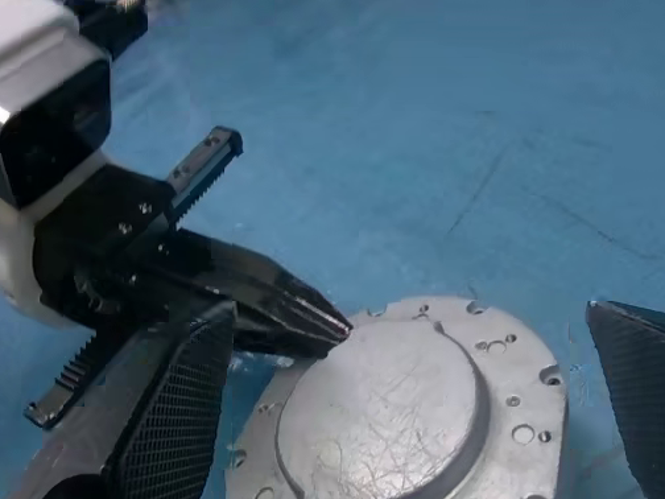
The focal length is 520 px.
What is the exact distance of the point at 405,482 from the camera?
113 mm

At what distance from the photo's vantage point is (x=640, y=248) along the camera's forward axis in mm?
200

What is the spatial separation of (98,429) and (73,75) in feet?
0.313

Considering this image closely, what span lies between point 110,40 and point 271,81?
1.065ft

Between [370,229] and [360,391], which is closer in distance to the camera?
[360,391]

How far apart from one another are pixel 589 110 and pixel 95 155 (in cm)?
23.9

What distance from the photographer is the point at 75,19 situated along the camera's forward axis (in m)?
0.133

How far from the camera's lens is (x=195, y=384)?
0.082 meters

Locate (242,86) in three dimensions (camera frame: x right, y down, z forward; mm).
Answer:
(-83, -152, 493)

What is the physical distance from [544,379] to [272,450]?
0.074 m

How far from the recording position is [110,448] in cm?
6.1

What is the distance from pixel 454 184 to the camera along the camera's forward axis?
0.269 metres

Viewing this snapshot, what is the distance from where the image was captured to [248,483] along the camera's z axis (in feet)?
0.450

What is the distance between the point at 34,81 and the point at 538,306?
0.580 ft

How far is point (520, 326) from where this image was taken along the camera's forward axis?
0.143 m

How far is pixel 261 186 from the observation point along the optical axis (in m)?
0.336

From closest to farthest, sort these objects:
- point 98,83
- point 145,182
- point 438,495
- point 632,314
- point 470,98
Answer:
point 632,314 < point 438,495 < point 98,83 < point 145,182 < point 470,98

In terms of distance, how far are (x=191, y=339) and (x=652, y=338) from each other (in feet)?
0.234

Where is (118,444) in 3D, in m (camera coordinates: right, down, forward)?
(-0.025, 0.023, 0.062)

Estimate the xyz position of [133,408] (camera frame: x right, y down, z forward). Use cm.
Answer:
(-2.5, 2.0, 6.6)

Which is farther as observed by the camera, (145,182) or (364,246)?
(364,246)

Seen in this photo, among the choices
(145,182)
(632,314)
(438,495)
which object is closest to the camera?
(632,314)

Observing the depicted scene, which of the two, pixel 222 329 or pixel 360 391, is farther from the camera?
pixel 360 391
